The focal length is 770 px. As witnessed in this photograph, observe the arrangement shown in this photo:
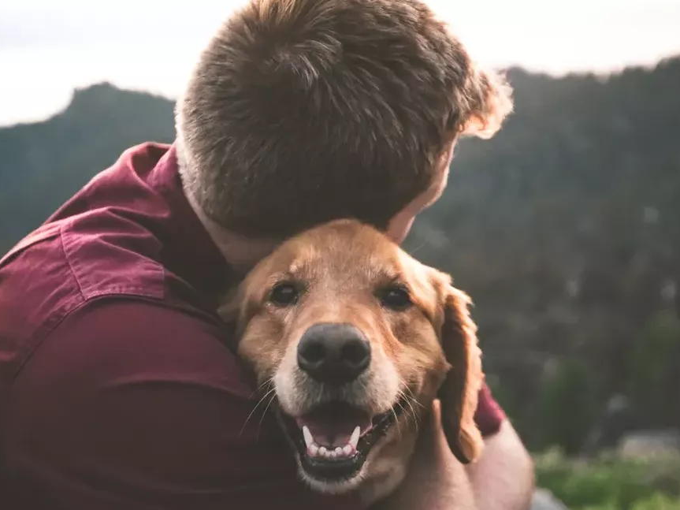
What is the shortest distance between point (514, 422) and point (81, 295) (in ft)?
14.0

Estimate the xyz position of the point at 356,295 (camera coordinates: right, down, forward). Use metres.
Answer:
(0.03, 0.08, 1.55)

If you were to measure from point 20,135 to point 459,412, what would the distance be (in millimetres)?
2873

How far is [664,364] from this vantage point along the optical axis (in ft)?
16.6

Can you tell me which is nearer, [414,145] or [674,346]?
[414,145]

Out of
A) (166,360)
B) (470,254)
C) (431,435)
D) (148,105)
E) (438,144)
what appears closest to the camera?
(166,360)

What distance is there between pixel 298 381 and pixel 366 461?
0.76ft

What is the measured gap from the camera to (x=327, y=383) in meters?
1.41

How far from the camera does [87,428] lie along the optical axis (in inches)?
48.0

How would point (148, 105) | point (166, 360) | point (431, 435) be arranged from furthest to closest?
1. point (148, 105)
2. point (431, 435)
3. point (166, 360)

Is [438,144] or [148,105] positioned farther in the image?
[148,105]

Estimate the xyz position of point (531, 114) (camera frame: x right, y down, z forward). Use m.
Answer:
(1.19, -0.87, 4.81)

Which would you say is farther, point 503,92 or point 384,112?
point 503,92

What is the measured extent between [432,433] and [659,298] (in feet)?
12.4

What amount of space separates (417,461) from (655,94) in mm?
3961

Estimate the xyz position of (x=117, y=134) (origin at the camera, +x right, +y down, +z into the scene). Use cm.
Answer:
(-103, -56, 359)

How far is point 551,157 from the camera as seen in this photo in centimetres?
513

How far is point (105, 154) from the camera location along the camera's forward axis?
11.9 feet

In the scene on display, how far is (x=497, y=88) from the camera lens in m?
1.76

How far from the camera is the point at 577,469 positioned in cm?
482

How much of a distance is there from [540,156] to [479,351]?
11.5ft

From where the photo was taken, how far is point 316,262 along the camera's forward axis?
156 centimetres

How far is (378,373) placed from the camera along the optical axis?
1445mm
